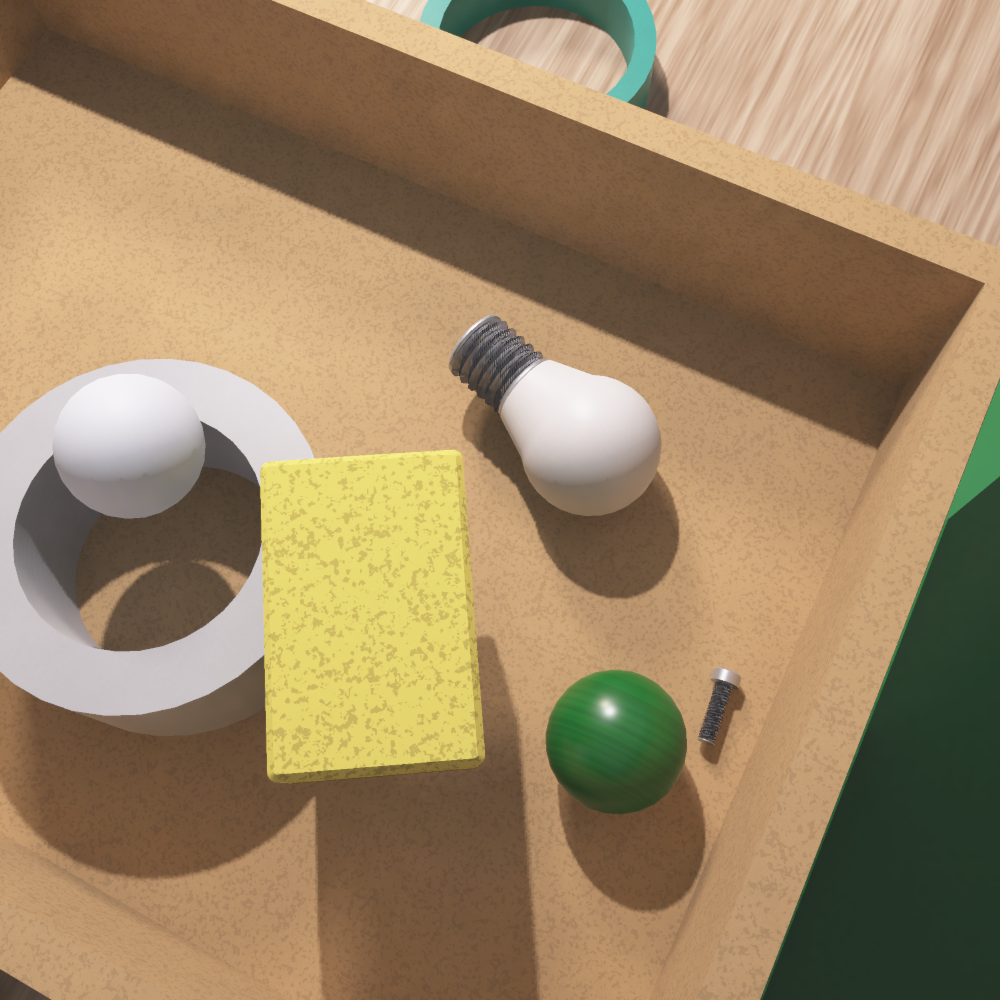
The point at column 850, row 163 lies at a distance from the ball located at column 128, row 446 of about 29.5 cm.
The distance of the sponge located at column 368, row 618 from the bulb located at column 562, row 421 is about 9.4 cm.
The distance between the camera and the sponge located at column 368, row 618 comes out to 28.4 cm.
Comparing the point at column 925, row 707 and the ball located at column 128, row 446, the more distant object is the point at column 925, row 707.
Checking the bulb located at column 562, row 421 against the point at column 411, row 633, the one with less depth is the point at column 411, row 633.
